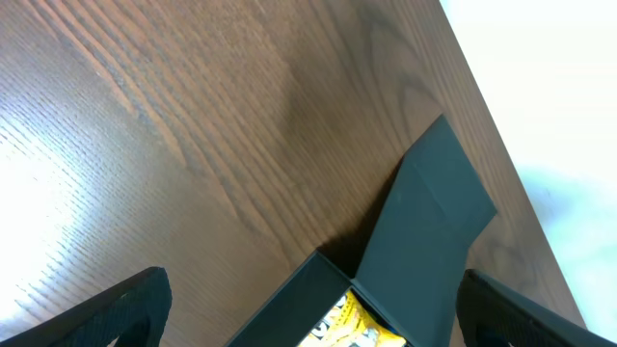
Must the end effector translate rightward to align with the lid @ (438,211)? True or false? true
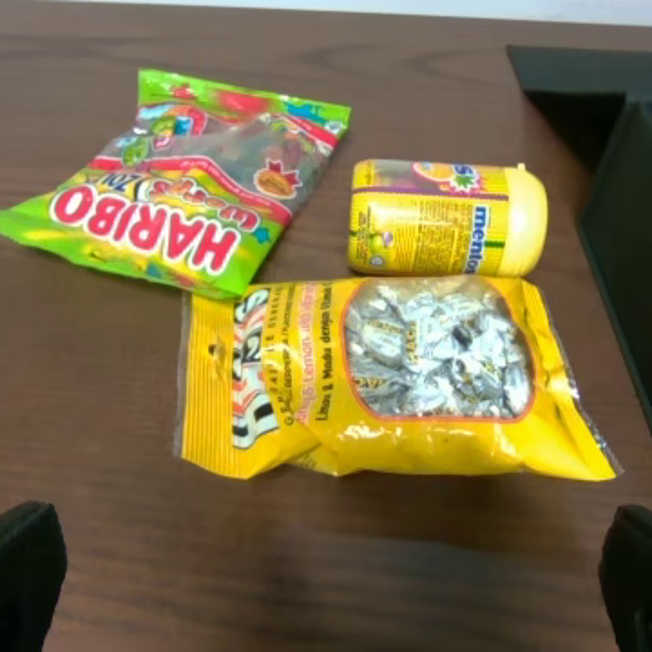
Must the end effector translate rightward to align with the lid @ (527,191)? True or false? true
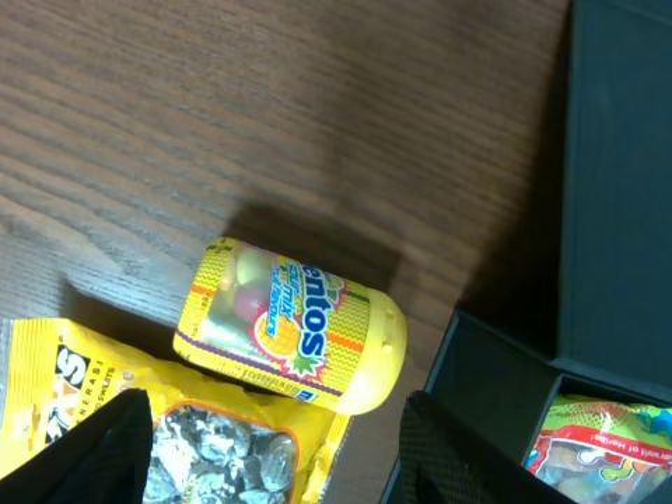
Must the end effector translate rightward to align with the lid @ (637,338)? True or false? true
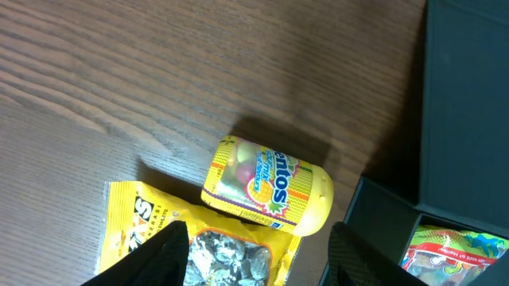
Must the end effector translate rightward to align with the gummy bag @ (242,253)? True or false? false
